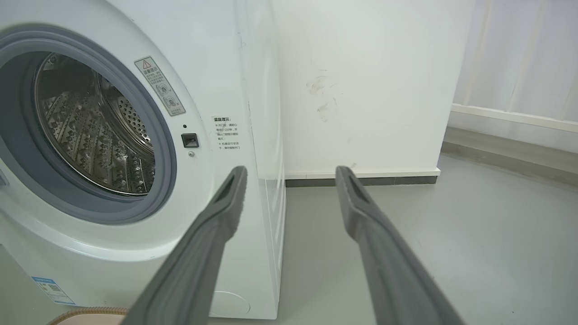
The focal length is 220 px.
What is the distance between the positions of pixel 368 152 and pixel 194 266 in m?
0.989

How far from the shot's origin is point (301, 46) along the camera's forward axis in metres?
0.810

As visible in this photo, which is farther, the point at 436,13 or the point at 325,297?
the point at 436,13

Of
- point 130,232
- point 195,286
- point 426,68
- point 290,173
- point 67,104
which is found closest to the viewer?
point 195,286

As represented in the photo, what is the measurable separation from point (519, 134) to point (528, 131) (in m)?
0.041

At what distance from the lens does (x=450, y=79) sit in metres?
0.825

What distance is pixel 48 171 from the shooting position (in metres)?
0.433

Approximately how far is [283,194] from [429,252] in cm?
50.9

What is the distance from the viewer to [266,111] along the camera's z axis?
0.444 metres

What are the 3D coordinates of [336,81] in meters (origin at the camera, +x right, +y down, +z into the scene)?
(0.186, -0.306, 0.858)

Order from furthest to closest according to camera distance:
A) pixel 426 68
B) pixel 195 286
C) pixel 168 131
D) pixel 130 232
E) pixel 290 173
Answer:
pixel 290 173
pixel 426 68
pixel 130 232
pixel 168 131
pixel 195 286

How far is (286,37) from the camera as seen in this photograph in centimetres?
79.7

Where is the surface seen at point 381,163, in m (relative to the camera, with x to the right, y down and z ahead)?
(0.419, 0.013, 0.993)

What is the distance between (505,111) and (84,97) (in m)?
1.914

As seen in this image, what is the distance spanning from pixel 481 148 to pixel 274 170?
1235 mm

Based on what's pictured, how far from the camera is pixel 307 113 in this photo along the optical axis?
0.922 m

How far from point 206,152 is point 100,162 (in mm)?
528

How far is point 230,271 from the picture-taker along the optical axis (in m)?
0.449

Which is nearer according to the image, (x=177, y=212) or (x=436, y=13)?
(x=177, y=212)

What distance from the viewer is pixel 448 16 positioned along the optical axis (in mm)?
735

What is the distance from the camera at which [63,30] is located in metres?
0.277

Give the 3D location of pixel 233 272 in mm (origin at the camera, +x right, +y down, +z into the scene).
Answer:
(-112, 230, 450)

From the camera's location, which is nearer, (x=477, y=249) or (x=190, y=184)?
(x=190, y=184)
